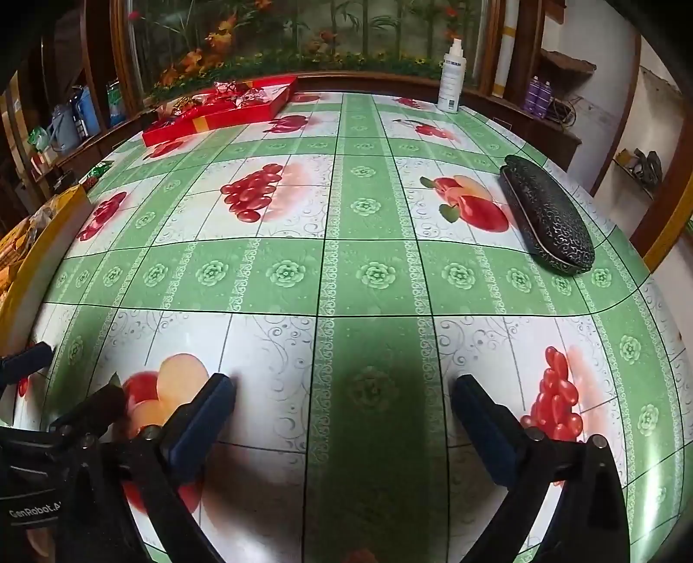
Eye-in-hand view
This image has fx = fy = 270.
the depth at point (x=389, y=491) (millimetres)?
About 88 mm

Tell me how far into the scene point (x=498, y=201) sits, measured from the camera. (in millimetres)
About 213 mm

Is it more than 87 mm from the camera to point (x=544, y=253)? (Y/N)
Y

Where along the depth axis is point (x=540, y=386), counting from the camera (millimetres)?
About 111 mm

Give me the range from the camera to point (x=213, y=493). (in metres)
About 0.082 m

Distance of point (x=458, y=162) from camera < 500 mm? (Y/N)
Y

